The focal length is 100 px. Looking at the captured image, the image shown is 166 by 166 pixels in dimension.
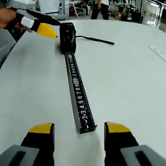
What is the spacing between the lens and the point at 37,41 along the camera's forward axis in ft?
1.212

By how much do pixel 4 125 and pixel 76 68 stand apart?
0.661 ft

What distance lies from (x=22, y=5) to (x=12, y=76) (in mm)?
190

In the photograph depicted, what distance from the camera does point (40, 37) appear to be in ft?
1.326

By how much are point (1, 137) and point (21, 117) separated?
6.1 cm

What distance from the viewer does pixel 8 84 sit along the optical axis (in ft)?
0.692

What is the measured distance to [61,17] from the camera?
0.990 meters

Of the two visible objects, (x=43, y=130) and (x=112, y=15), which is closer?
(x=43, y=130)

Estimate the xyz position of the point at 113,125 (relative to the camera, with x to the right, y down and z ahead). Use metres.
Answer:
(0.031, 0.044, 0.096)

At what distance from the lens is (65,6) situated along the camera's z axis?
34.38 inches

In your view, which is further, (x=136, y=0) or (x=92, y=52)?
(x=136, y=0)

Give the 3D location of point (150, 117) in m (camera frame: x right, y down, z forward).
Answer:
(0.132, 0.070, 0.165)

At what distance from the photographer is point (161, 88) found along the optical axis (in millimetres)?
216

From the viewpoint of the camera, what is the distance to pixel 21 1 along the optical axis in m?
0.165

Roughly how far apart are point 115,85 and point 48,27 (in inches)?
7.72

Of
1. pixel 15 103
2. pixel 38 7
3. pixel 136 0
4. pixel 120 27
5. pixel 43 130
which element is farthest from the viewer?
pixel 136 0

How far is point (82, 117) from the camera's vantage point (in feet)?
0.507
